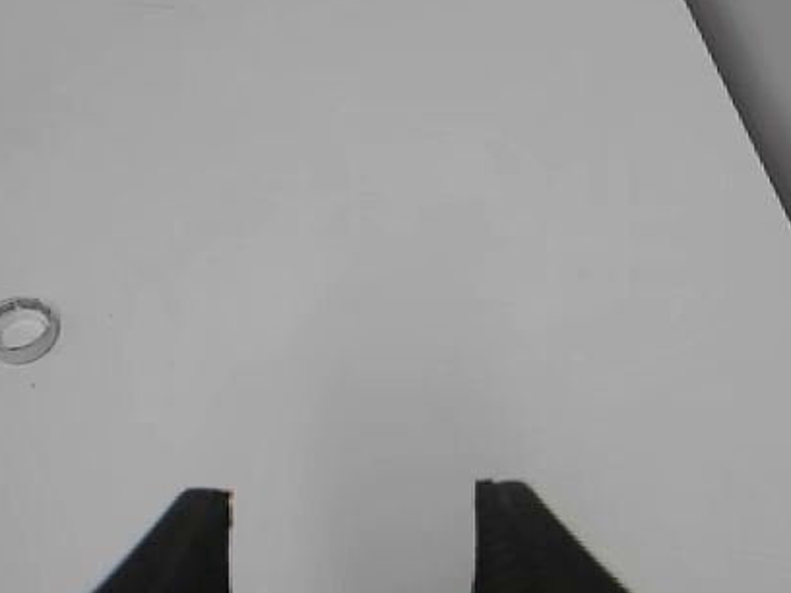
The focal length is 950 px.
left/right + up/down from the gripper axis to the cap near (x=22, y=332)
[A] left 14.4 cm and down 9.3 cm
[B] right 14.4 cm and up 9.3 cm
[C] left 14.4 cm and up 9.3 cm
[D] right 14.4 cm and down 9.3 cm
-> [A] left 14.4 cm and down 9.3 cm
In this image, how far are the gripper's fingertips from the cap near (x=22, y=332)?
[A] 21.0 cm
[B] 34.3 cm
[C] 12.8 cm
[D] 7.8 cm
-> [B] 34.3 cm
